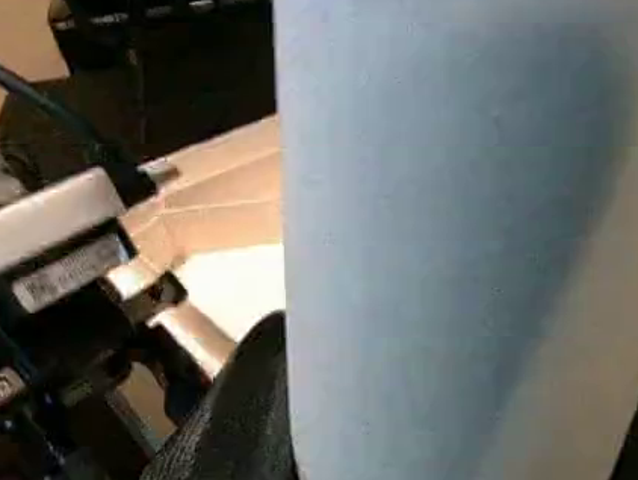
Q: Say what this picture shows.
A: A large, smooth pale object fills the right side of the view, with a white-topped boxy device, a black cable and other dark items on the left.
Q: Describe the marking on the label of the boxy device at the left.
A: Dark, blurry print on white
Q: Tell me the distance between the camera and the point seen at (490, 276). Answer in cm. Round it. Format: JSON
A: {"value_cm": 5}
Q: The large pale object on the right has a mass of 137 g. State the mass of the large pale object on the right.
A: 137 g
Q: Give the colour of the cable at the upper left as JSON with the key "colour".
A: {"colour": "black"}
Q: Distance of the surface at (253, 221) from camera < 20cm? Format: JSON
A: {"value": false}
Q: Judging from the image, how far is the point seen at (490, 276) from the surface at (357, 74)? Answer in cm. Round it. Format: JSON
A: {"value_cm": 2}
